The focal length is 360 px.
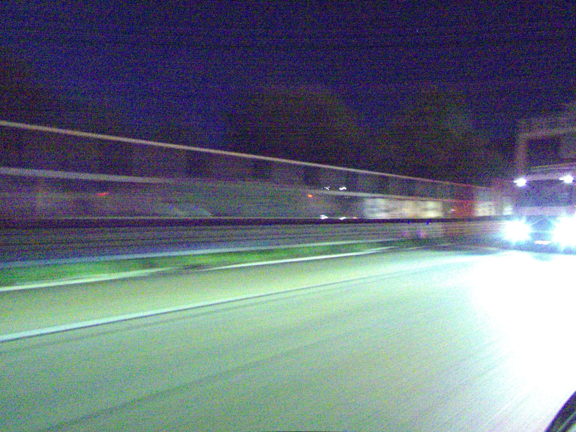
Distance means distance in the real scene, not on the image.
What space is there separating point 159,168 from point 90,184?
1872 mm

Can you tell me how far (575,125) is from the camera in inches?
982

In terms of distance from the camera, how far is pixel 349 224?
548 inches

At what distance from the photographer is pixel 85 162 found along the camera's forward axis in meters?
9.86

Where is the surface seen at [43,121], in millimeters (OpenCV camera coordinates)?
(-8039, -3010, 12051)

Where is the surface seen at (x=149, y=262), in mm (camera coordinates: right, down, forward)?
(-3720, 1206, 9841)

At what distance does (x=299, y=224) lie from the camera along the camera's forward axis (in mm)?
14472

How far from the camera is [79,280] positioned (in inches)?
310

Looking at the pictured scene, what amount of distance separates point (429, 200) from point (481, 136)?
12103mm

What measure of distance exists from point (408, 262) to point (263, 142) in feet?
36.8

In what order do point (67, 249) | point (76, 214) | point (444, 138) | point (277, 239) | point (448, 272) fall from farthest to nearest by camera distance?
point (444, 138) → point (277, 239) → point (76, 214) → point (448, 272) → point (67, 249)

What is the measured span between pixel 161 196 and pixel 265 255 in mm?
3644

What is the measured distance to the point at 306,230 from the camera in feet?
40.9

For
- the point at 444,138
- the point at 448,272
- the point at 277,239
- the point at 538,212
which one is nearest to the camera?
the point at 448,272

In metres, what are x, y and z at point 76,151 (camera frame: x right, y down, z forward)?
(-5.58, -1.65, 9.68)

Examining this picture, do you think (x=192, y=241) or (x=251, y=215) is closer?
(x=192, y=241)

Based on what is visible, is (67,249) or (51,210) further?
(51,210)

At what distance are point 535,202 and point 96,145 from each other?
17.0 meters

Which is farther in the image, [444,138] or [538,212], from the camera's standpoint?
[444,138]

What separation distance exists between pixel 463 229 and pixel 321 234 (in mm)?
10848

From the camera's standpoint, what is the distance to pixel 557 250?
14.9 meters

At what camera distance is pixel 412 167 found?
77.9 feet

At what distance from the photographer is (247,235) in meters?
10.9
